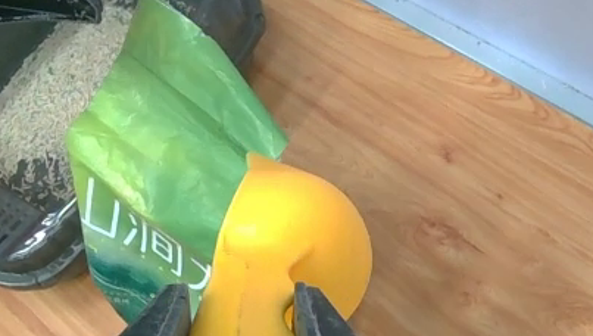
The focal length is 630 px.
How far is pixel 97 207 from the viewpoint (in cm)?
37.8

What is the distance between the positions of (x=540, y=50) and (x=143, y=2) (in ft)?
1.28

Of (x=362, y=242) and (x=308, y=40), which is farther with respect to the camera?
(x=308, y=40)

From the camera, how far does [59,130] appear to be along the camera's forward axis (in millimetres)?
625

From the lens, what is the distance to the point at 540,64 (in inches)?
23.79

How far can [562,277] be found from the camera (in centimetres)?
51.3

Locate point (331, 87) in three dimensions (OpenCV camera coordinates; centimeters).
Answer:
(3.2, -7.5, 61.2)

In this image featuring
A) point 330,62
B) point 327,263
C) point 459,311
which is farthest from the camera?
point 330,62

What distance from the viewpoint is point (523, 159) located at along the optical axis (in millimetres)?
558

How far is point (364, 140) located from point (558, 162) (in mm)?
163

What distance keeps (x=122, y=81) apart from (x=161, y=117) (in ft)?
0.11

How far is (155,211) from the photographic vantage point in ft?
1.15

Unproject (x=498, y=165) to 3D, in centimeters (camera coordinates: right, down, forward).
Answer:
(17.0, -0.1, 55.9)

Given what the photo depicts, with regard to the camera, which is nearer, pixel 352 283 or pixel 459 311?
pixel 352 283

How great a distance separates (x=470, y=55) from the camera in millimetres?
623

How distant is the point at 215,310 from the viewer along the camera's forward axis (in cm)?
13.4

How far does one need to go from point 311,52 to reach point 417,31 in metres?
0.10

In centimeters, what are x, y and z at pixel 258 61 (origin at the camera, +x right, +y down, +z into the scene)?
(-3.9, -10.4, 63.6)

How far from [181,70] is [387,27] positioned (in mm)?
340

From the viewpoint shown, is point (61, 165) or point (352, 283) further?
point (61, 165)

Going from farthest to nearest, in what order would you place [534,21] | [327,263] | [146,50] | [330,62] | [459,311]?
1. [330,62]
2. [534,21]
3. [459,311]
4. [146,50]
5. [327,263]

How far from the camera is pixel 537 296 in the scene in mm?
508

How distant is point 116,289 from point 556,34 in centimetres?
42.0
